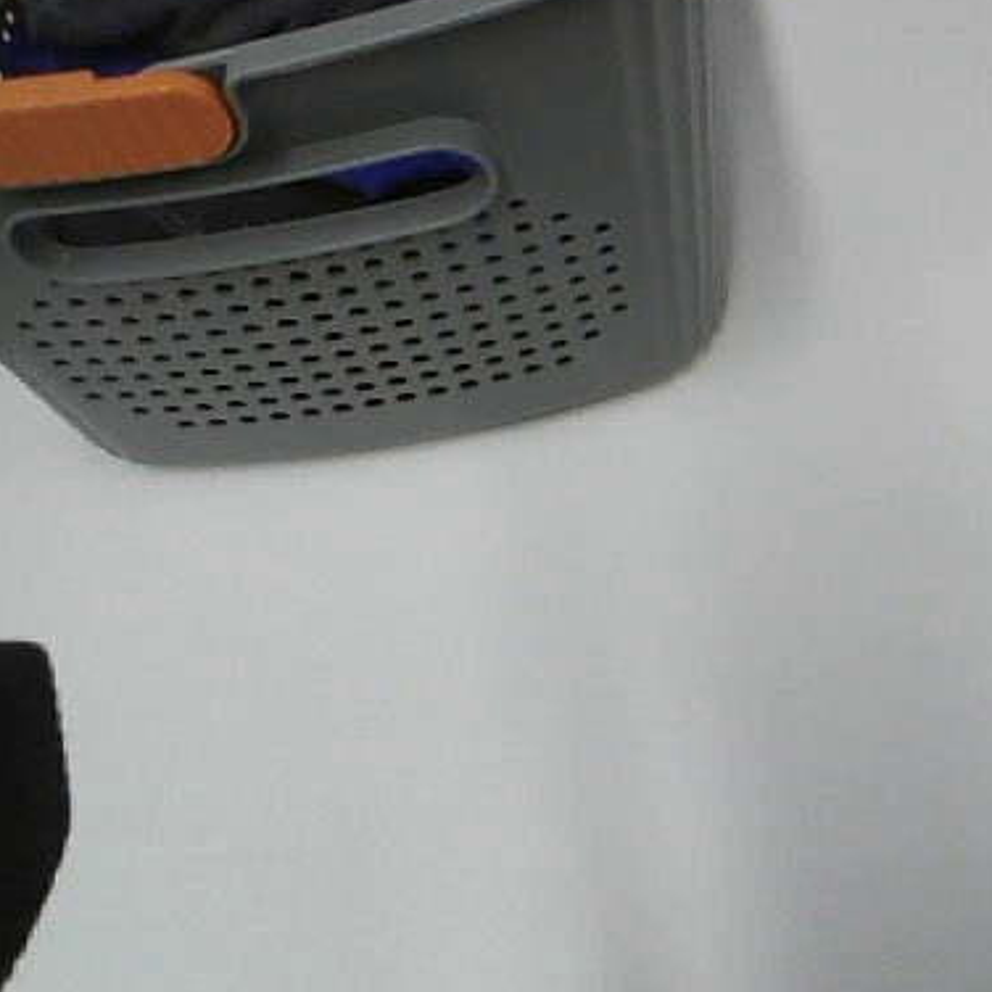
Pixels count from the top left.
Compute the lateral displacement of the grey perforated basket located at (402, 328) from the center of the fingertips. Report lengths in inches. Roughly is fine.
Left: 2 in

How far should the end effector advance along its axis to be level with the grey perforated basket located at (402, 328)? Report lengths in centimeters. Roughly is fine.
25 cm

